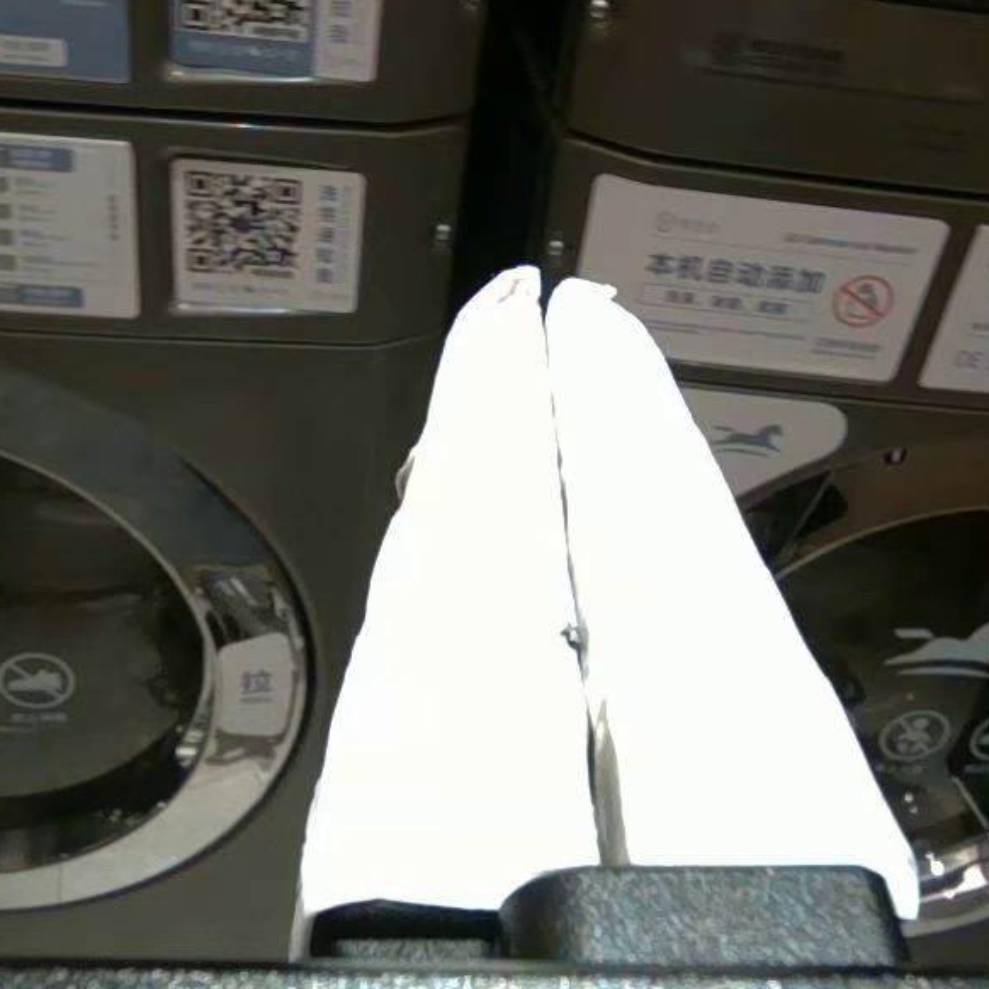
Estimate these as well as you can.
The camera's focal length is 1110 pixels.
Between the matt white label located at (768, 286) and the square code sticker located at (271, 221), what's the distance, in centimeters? 28.0 centimeters
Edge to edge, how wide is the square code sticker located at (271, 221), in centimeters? 10.3 centimeters
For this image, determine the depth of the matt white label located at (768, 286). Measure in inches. 24.7 inches
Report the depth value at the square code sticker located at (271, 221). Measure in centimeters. 60.9 centimeters
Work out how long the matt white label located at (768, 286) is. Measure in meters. 0.195 meters
